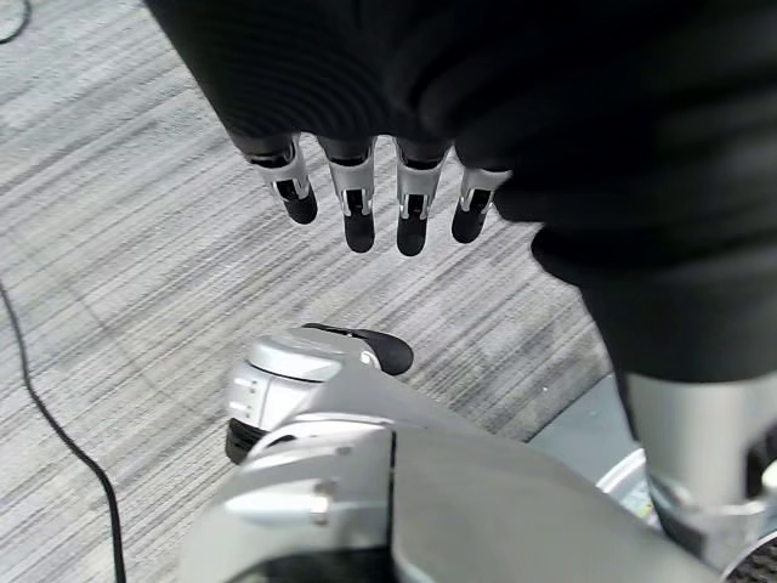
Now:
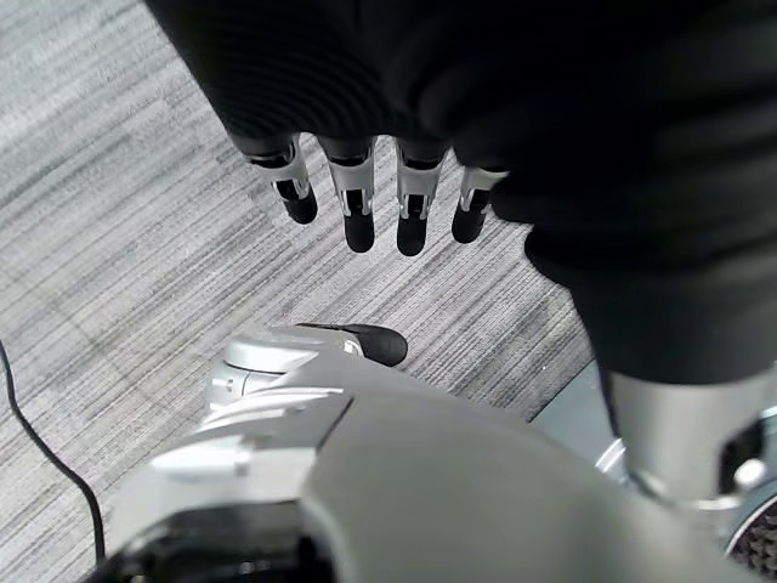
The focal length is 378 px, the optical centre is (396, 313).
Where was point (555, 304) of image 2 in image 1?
[560, 327]
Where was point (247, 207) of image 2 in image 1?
[267, 204]
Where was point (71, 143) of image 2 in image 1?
[97, 124]
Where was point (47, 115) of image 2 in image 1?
[76, 94]
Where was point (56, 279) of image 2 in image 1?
[71, 259]
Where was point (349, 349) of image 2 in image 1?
[366, 360]
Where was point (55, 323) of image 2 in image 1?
[66, 302]
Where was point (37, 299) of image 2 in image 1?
[49, 276]
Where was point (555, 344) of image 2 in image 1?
[557, 367]
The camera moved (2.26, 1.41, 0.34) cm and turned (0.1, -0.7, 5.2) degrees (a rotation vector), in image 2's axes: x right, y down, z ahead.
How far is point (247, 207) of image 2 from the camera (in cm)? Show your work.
Same point in image 1: (267, 204)
Lens distortion: small
Corrected for the turn = (267, 204) rotated by (-0.1, 0.7, -5.2) degrees = (263, 217)
Parallax in x = 263 − 247 = 16 px
Pixels from centre = 263 − 396 = -133 px
Depth = (focal length × move right − pixels from centre × move ahead) ÷ parallax = (378 × 2.26 − (-133) × 0.34) ÷ 16 = (854.28 − (-45.22)) ÷ 16 = 899.5 ÷ 16 = 56.2 cm
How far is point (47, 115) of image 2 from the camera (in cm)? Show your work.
Same point in image 1: (76, 94)
Lens distortion: small
Corrected for the turn = (76, 94) rotated by (-0.1, 0.7, -5.2) degrees = (66, 127)
Parallax in x = 66 − 47 = 19 px
Pixels from centre = 66 − 396 = -330 px
Depth = (focal length × move right − pixels from centre × move ahead) ÷ parallax = (378 × 2.26 − (-330) × 0.34) ÷ 19 = (854.28 − (-112.2)) ÷ 19 = 966.48 ÷ 19 = 50.9 cm
